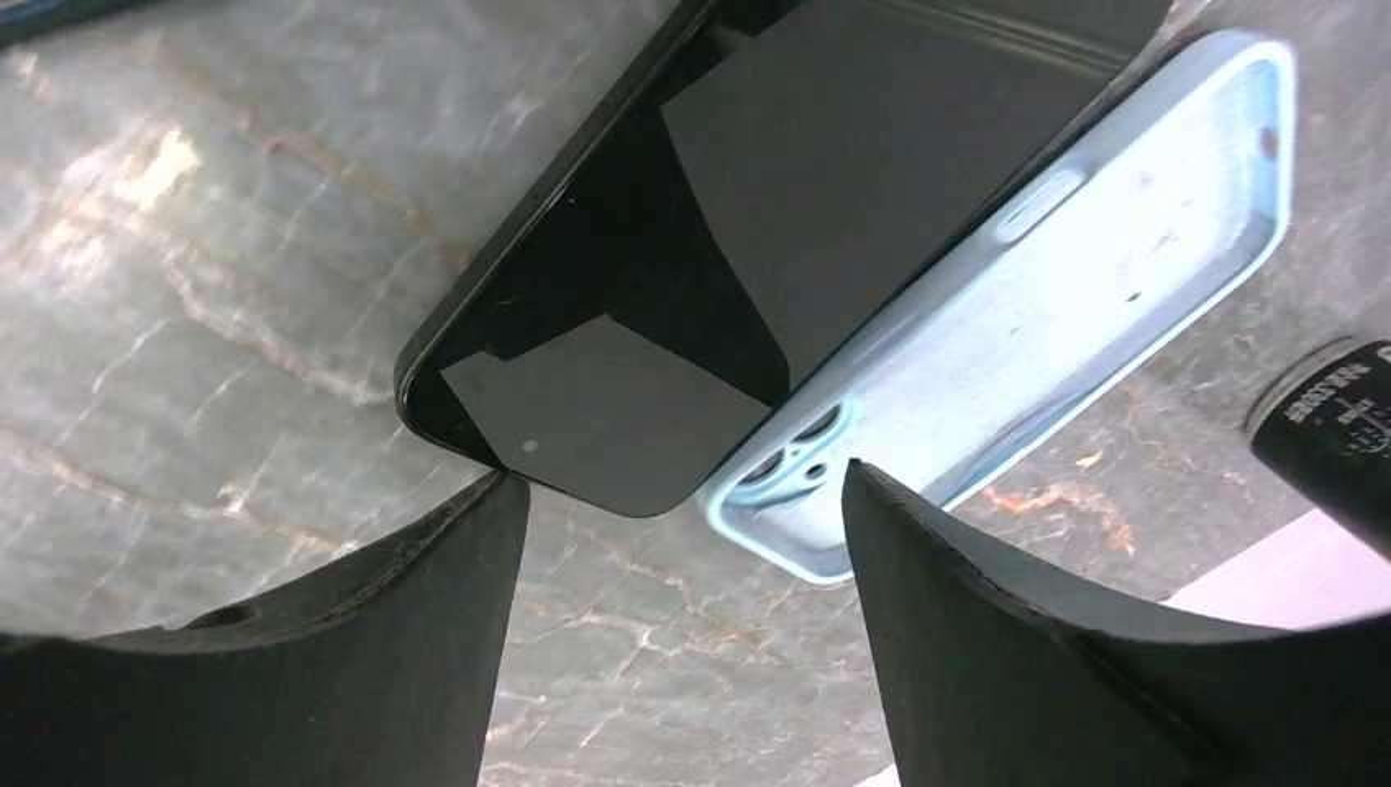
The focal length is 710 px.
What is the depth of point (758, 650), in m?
0.242
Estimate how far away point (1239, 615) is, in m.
0.388
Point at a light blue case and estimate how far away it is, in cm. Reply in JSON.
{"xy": [1147, 222], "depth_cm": 16.6}
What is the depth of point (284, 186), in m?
0.101
